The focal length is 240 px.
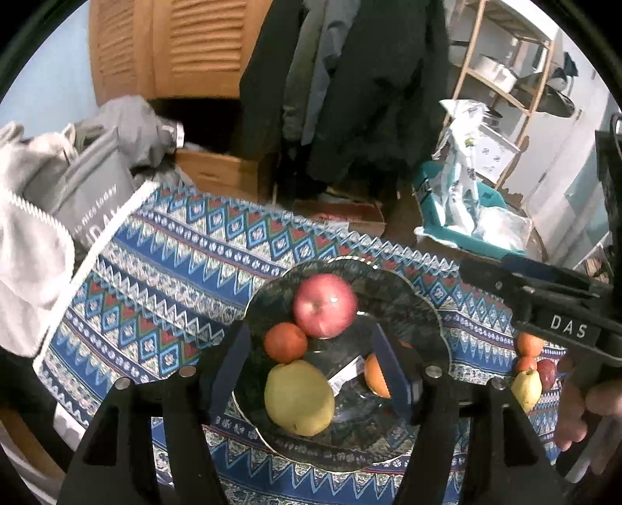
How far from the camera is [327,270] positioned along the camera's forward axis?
289mm

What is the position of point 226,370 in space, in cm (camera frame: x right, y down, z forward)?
(-3.2, 4.1, 8.0)

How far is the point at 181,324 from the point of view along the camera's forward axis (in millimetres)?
262

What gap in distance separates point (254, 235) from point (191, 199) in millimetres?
125

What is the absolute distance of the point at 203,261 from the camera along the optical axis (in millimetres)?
308

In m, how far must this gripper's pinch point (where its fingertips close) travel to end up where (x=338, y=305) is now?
0.11

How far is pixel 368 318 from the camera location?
300mm

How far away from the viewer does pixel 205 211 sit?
331 mm

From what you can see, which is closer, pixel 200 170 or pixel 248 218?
pixel 248 218

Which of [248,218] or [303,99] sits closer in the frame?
[248,218]

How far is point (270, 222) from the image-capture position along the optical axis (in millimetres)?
341

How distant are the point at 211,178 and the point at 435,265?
0.73 metres

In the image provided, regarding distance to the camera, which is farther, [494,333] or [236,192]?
[236,192]

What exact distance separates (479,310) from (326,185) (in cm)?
62.9

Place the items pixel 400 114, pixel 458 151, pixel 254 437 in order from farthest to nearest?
pixel 400 114 > pixel 458 151 > pixel 254 437

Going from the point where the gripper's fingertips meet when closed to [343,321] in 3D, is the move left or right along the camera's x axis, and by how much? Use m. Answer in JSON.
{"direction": "right", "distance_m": 0.035}

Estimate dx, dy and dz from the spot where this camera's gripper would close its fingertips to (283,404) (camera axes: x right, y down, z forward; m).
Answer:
(-0.023, 0.093, 0.056)

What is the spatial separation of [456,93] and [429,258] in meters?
0.55

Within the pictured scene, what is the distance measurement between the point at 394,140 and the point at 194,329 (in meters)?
0.57

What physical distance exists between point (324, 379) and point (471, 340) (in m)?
0.24

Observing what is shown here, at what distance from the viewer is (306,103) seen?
0.41m

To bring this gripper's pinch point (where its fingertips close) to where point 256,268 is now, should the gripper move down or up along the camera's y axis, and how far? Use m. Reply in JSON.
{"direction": "up", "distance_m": 0.026}

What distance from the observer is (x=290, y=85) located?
389mm

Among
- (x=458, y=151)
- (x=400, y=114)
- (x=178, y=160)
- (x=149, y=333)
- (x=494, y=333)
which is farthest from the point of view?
(x=178, y=160)

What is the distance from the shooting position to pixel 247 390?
0.21 m

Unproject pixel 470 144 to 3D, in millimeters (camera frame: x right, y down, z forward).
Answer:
(349, -255, 384)

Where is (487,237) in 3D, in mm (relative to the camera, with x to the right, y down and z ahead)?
(461, -65, 489)
